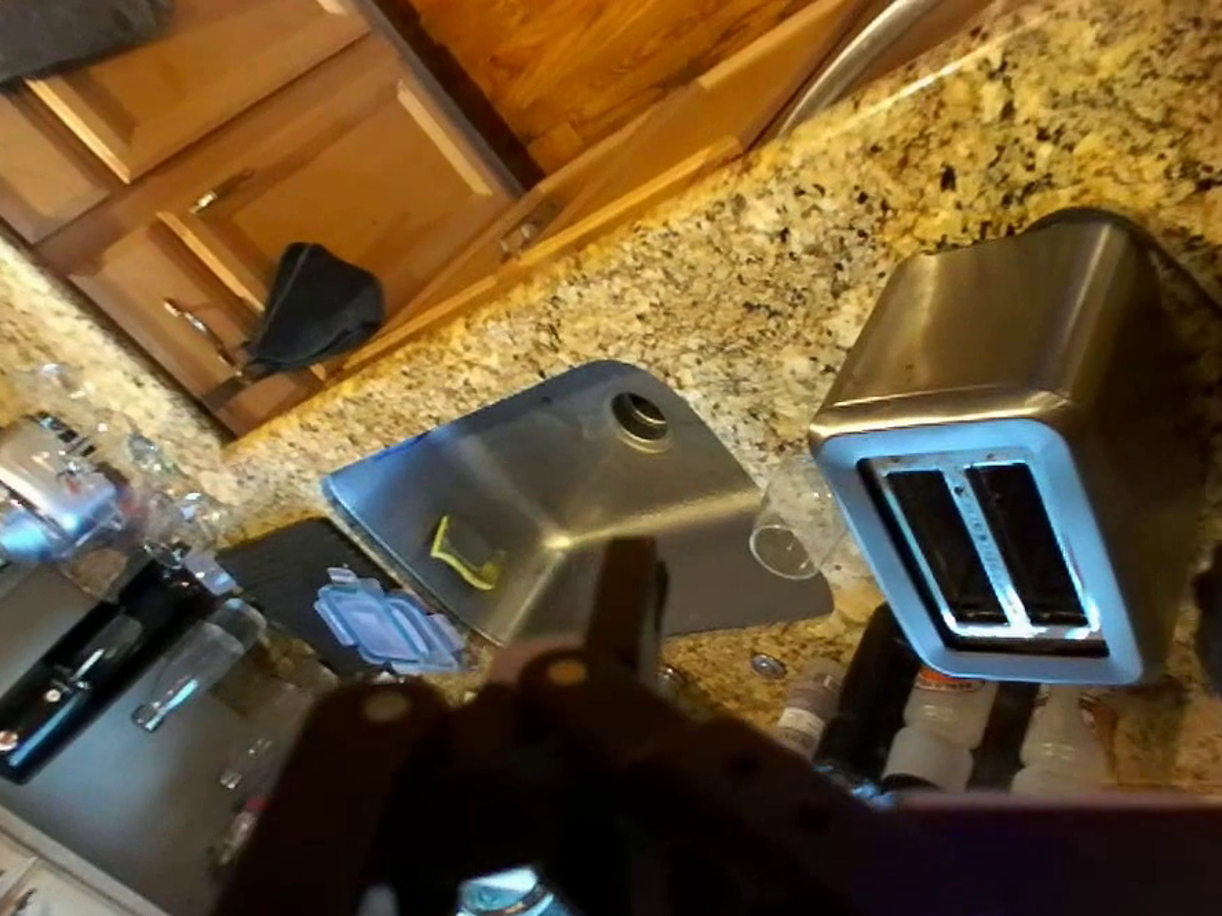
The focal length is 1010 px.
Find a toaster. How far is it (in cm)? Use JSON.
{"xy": [1018, 427], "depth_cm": 55.7}
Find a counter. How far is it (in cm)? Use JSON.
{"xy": [1184, 110], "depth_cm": 59.9}
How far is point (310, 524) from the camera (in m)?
1.57
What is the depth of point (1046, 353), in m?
0.58
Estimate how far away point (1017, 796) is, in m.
0.88
